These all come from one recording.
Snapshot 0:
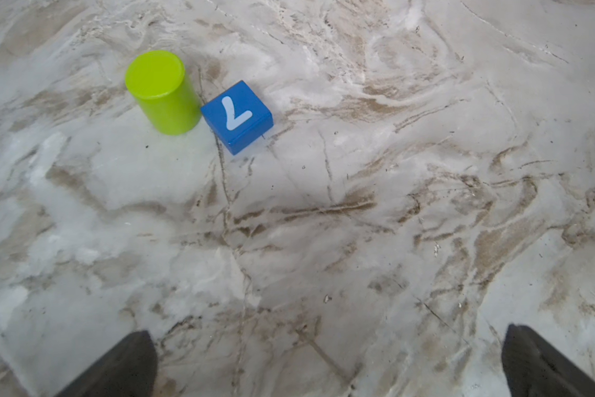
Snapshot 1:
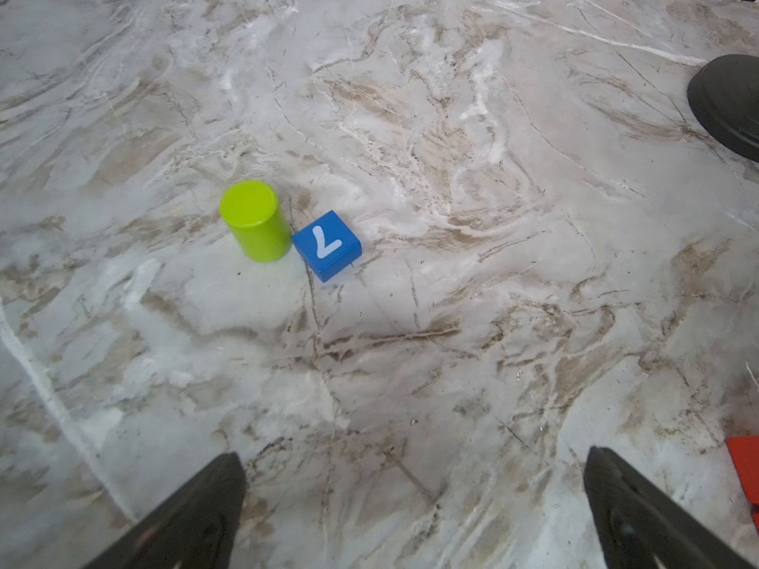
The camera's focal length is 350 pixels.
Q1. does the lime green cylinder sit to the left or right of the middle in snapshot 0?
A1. left

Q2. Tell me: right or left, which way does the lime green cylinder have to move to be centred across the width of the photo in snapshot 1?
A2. right

